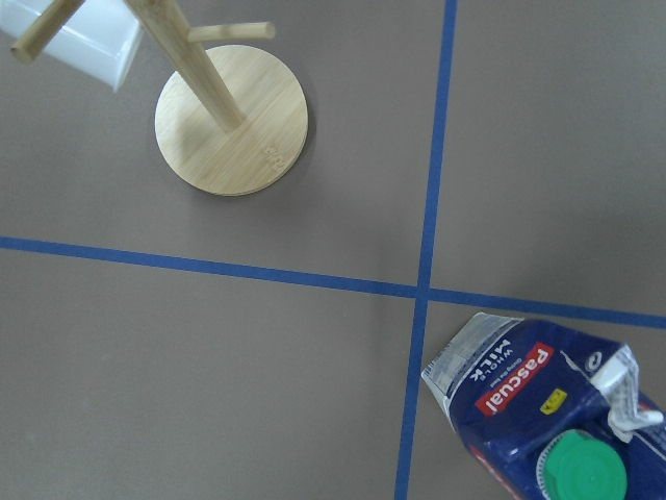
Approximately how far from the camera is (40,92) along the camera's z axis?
16.52 inches

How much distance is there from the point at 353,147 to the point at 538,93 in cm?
16.0

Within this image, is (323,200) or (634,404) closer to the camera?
(634,404)

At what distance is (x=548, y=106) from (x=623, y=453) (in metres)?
0.292

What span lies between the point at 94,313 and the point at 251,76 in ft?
0.767

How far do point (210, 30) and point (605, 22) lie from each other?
1.103ft

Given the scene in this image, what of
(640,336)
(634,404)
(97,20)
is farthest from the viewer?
(640,336)

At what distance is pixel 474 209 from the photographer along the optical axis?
39.4cm

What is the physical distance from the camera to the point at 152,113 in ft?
1.356

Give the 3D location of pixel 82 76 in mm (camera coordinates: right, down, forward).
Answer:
(-218, -153, 419)

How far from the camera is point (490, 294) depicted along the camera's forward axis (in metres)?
0.387

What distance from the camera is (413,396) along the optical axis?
38.2cm

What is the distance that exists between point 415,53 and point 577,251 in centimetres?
21.0

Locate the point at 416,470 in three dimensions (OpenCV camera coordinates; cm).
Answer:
(6.5, 16.9, 37.7)

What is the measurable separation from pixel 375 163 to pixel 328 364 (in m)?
0.168

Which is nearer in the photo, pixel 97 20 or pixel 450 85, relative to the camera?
pixel 97 20

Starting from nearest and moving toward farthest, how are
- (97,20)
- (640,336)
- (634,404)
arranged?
1. (634,404)
2. (97,20)
3. (640,336)

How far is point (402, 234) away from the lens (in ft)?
1.293

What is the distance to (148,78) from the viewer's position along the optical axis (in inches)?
16.39

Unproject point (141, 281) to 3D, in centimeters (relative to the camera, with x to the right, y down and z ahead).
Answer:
(-15.9, 2.4, 39.9)

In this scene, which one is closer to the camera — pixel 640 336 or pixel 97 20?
pixel 97 20

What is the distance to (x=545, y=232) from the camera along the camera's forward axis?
0.390 meters

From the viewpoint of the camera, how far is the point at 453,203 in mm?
395
